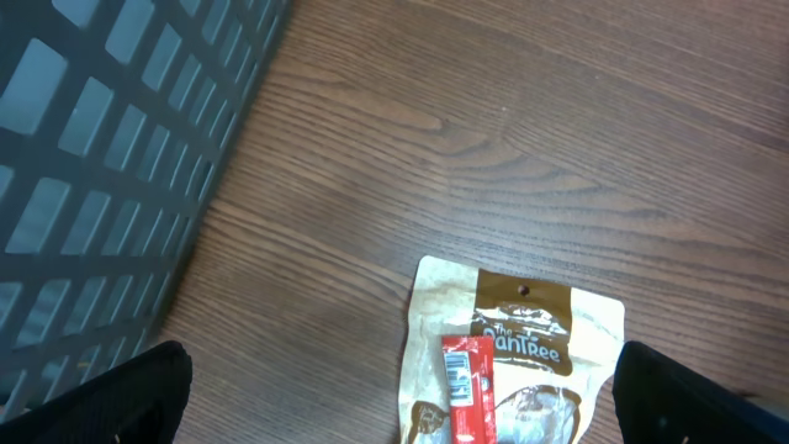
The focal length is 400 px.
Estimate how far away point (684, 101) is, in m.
0.320
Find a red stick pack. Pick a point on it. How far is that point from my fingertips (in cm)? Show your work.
Where the fingertips would meet: at (392, 365), depth ≈ 9.5 cm
Red stick pack: at (466, 349), depth ≈ 26.1 cm
Ahead = object depth − fingertip depth = 26.1 − 9.5 = 16.6 cm
Right of the fingertips ≈ 4.6 cm
Down from the fingertips ≈ 4.9 cm
Straight-line distance = √(ahead² + right² + down²) = √(16.6² + 4.6² + 4.9²) = 17.9 cm
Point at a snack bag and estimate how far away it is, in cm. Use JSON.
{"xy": [555, 326], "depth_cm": 27.7}
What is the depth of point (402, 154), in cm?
30.6
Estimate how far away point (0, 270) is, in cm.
12.8
